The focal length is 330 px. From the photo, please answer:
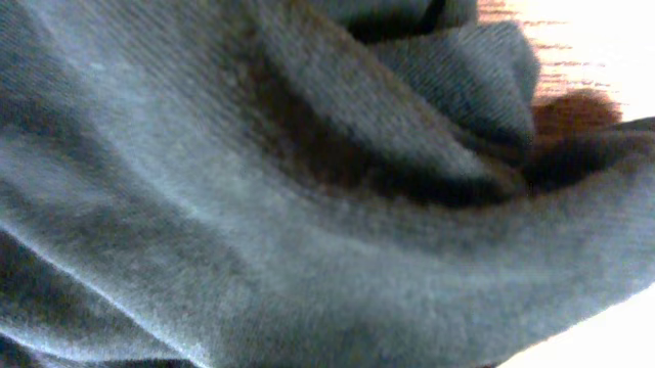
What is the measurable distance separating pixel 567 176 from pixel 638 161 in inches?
0.49

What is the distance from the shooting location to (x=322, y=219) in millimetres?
75

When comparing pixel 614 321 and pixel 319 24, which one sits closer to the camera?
pixel 319 24

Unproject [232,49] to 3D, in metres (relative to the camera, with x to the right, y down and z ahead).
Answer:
(-0.019, -0.027, 0.068)

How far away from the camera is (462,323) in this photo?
0.269 feet

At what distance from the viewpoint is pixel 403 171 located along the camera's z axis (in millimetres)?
76

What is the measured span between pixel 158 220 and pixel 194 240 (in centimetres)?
1.3

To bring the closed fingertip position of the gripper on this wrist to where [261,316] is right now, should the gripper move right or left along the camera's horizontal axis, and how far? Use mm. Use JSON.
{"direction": "left", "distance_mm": 18}

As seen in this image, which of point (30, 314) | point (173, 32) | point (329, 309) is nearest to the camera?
point (173, 32)

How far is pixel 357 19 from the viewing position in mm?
74

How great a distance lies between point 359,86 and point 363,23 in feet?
0.052

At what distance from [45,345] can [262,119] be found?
0.407ft

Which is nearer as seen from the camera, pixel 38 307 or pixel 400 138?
pixel 400 138

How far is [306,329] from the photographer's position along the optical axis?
9.2cm

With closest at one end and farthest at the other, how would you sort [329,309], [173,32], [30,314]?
1. [173,32]
2. [329,309]
3. [30,314]

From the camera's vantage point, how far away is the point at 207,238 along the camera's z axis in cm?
9.5

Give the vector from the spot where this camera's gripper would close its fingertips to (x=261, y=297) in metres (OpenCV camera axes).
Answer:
(-0.018, -0.002, 0.000)

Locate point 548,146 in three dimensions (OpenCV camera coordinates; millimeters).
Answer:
(54, -9, 80)

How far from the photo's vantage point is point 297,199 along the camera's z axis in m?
0.075

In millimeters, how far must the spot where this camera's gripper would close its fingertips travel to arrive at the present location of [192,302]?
39

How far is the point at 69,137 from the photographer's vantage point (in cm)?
9.2

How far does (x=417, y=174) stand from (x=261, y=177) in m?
0.035

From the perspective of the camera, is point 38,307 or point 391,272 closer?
point 391,272

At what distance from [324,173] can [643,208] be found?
0.066m

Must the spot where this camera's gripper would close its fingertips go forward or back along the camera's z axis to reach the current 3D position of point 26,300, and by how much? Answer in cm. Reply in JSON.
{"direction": "forward", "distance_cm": 2.5}

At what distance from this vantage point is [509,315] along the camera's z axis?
0.080 m

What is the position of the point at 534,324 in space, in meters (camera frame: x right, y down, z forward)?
(0.052, 0.035, 0.081)
